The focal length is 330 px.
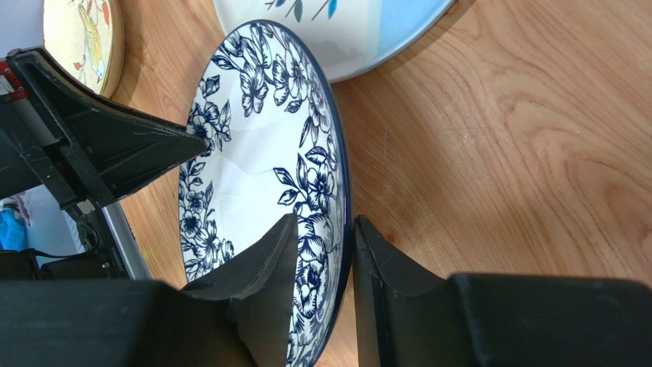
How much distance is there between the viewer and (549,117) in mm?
143

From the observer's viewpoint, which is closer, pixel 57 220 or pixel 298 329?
pixel 298 329

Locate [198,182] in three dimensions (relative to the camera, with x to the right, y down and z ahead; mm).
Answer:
(-101, 0, 269)

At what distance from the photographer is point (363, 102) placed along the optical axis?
0.195m

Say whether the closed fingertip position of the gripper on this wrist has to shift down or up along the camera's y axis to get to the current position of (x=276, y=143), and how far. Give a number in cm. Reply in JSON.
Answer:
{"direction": "up", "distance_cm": 4.2}

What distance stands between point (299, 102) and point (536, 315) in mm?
165

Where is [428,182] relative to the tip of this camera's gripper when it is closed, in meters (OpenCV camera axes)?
(0.058, -0.017, 0.027)

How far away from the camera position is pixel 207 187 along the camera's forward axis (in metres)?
0.264

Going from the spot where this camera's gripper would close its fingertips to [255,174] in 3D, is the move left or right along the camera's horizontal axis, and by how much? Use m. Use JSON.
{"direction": "left", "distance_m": 0.045}

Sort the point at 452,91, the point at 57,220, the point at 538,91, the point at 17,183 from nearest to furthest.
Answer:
the point at 538,91 → the point at 452,91 → the point at 17,183 → the point at 57,220

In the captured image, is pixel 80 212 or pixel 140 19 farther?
pixel 140 19

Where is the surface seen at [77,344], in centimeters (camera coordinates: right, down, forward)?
(-2.3, 1.5, 3.1)

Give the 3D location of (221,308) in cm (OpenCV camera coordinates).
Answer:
(-1.4, 1.7, 4.4)

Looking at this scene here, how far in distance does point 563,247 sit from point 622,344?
0.140 metres

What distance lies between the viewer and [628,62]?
12.6 centimetres

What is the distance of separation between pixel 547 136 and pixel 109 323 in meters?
0.168

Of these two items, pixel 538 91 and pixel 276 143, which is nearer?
pixel 538 91

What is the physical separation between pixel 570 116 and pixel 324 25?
136 millimetres

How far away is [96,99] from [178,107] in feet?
0.281

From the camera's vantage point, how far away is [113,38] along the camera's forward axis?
32.7 centimetres

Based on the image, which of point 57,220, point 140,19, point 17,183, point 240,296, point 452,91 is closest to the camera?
point 240,296

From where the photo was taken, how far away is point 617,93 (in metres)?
0.129

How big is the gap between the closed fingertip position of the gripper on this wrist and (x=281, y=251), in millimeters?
51

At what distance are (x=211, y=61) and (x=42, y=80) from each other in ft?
0.324

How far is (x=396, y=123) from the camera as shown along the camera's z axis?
0.605ft

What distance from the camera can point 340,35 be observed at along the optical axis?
7.47 inches

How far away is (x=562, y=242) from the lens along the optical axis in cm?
14.4
